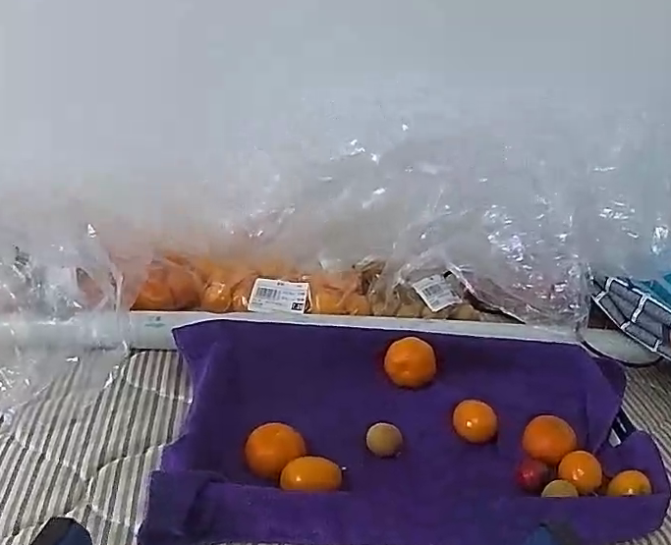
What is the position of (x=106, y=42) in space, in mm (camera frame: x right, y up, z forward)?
(-234, 248, 570)

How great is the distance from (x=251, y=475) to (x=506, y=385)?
24.6 cm

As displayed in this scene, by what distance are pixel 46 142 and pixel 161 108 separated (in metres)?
0.134

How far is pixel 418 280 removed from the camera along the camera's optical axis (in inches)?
24.02

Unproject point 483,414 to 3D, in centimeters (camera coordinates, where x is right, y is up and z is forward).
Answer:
(11.2, -10.4, 43.3)

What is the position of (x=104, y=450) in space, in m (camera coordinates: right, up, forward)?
(-0.169, -0.127, 0.404)

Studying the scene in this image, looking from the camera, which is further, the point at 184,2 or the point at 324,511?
the point at 184,2

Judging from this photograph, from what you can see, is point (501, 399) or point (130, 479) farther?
point (501, 399)

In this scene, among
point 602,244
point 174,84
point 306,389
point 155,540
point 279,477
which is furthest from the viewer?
point 174,84

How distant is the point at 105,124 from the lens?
60.3cm

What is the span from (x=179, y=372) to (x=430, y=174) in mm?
334

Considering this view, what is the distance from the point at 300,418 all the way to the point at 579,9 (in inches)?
21.68

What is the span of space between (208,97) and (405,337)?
32.1cm

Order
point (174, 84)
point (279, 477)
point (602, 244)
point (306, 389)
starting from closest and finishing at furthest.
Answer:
1. point (279, 477)
2. point (306, 389)
3. point (602, 244)
4. point (174, 84)

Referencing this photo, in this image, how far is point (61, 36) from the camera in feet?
1.834

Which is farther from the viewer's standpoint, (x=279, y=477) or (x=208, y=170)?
(x=208, y=170)

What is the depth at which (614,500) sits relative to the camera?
1.124 feet

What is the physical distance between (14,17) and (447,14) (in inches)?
18.14

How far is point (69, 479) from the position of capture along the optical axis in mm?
373

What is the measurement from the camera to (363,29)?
1.982 feet

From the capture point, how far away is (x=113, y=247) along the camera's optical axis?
54.4 centimetres

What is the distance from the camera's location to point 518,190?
1.978ft

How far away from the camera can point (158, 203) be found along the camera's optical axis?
2.114ft
